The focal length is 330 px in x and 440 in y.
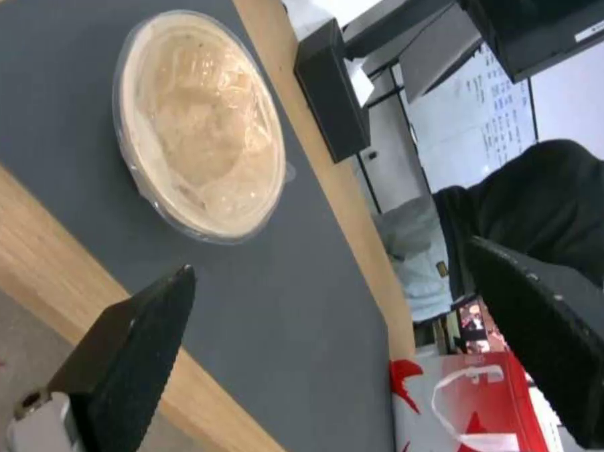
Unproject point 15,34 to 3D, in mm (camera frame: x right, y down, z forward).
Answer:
(-186, -94, 210)

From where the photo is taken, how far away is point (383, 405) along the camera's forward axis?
678 millimetres

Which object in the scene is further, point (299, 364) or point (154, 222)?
point (299, 364)

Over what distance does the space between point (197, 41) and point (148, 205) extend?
11.7 centimetres

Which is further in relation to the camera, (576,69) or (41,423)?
(576,69)

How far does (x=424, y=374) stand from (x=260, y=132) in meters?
0.580

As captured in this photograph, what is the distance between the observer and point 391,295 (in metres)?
1.008

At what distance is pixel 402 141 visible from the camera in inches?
123.19

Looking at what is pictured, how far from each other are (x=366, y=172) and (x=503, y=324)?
334.3 centimetres

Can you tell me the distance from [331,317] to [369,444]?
0.598 feet

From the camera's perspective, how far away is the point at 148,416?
0.284ft

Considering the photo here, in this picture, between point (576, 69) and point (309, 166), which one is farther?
point (576, 69)

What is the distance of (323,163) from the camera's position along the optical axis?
719 millimetres

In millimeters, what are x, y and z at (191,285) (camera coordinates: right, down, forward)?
(-39, 16, 114)

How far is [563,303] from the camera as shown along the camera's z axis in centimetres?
7.9

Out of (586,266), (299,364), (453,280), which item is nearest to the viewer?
(299,364)

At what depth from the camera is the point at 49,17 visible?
0.767 feet

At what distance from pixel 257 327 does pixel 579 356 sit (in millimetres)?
315

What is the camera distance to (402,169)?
3258mm

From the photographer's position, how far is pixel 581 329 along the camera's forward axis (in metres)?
0.074

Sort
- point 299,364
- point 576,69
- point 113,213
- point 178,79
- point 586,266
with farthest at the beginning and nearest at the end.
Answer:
point 576,69
point 586,266
point 299,364
point 178,79
point 113,213

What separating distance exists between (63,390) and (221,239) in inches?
7.24

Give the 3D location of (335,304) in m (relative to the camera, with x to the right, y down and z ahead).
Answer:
(0.058, 0.105, 0.576)
